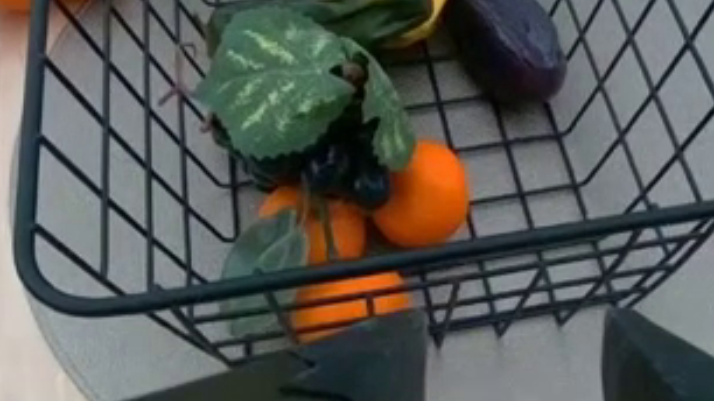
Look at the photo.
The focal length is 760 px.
1. Depth-wise, the spot at x=439, y=367 or the spot at x=540, y=148: which comes first?
The spot at x=439, y=367.
2. Depth-wise, the spot at x=17, y=250 or the spot at x=570, y=61: which comes first?
The spot at x=17, y=250.
3. Depth-wise, the spot at x=565, y=31 or the spot at x=250, y=143: which comes first?
The spot at x=250, y=143.
4. Is the spot at x=358, y=89 less than 10cm out from the lens?
No.
5. How far is the spot at x=17, y=250 located from the spot at x=565, y=31? (Unit: cm)
27.3cm.
